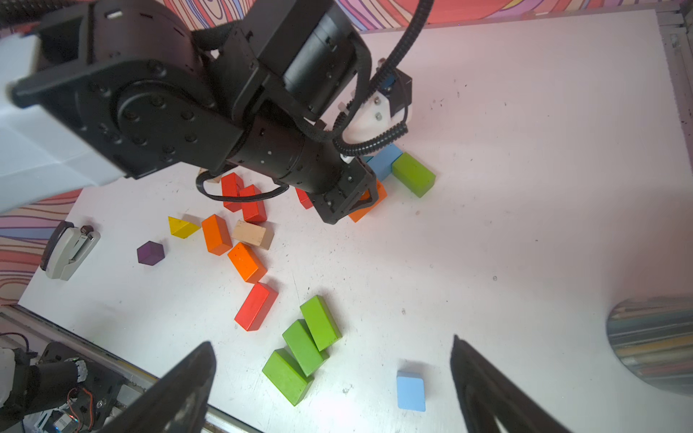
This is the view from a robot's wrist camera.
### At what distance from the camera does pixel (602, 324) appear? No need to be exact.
28 centimetres

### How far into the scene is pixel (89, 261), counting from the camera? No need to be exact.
50 centimetres

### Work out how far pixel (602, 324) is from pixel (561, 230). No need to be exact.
11 centimetres

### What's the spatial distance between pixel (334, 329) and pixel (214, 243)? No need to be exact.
24 centimetres

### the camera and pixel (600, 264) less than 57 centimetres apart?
yes

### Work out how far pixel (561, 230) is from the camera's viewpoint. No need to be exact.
33 centimetres

